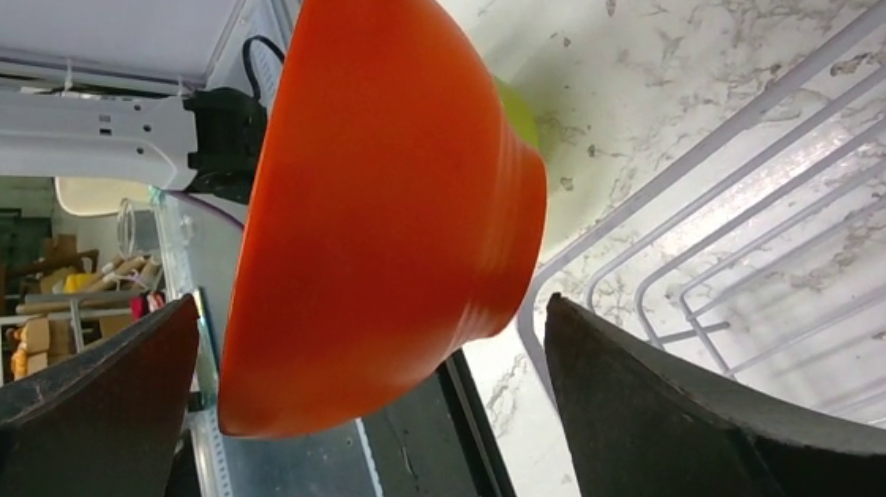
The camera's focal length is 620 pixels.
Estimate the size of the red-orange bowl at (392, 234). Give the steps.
Physical size ≈ 8.2 cm
Edges: (351, 419), (442, 9)
Apparent size = sqrt((442 - 351)^2 + (419 - 9)^2) = 420 px
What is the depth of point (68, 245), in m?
4.489
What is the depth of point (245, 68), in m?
0.761
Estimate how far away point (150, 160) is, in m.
0.455
